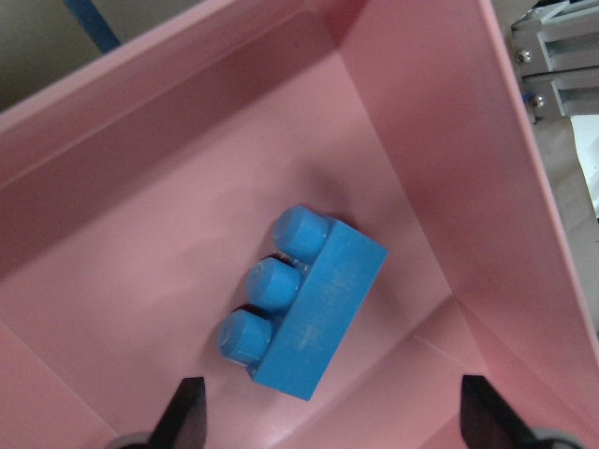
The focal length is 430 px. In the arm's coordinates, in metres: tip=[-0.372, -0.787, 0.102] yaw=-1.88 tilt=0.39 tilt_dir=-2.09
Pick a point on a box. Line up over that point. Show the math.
Box: pixel (153, 167)
Going straight down, the gripper lands at: (273, 311)
Error right in the image ~ -0.053 m
Error up in the image ~ 0.077 m
Image right, in the arm's axes = (cos(yaw), sin(yaw)) = (cos(-1.88), sin(-1.88)) = (-0.304, -0.953)
Image up, in the arm's axes = (-sin(yaw), cos(yaw)) = (0.953, -0.304)
Move = error right * image right + error up * image up = -0.053 * (-0.304, -0.953) + 0.077 * (0.953, -0.304) = (0.089, 0.027) m
New position = tip + move = (-0.372, -0.787) + (0.089, 0.027) = (-0.283, -0.760) m
Length of the move = sqrt(0.089**2 + 0.027**2) = 0.093 m
Lined up before moving (within 0.02 m)? 0.093 >= 0.02, so no
